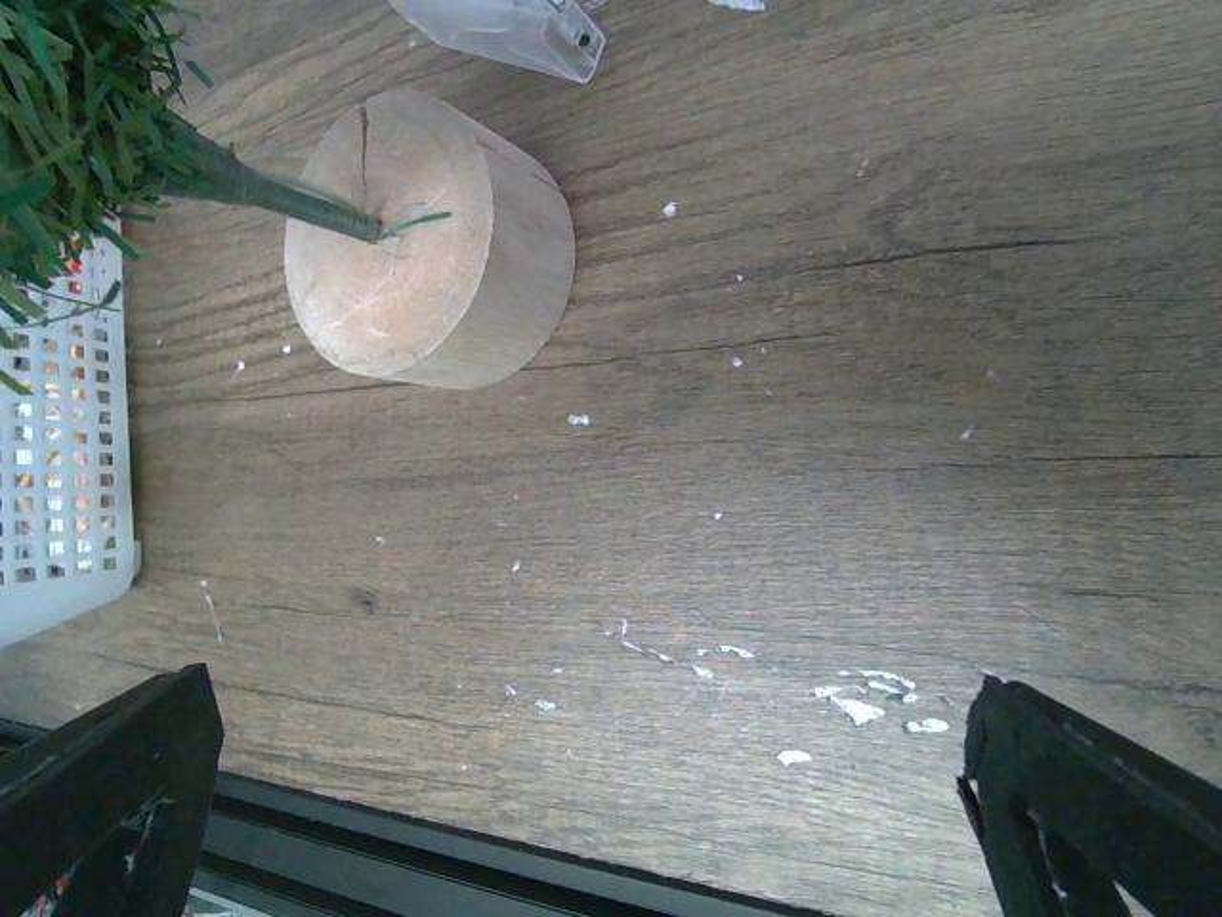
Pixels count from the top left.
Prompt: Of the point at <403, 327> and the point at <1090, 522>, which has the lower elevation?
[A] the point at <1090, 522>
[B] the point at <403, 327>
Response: A

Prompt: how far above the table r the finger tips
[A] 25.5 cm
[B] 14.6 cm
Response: B

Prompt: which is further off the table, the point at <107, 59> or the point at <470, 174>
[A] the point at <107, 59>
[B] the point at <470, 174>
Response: A

